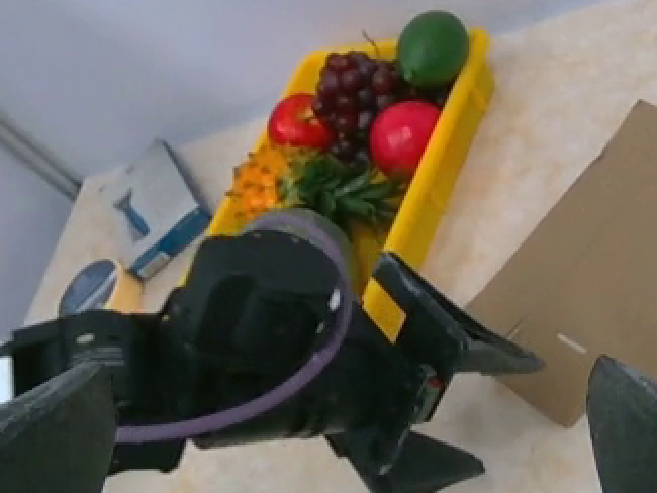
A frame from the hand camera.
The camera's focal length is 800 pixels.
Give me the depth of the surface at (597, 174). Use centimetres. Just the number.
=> 67.7
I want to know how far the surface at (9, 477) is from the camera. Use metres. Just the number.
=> 0.104
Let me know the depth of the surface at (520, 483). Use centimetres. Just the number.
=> 55.8
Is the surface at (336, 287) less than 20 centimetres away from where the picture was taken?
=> no
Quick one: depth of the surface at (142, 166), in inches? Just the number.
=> 41.5
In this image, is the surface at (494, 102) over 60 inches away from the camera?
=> no
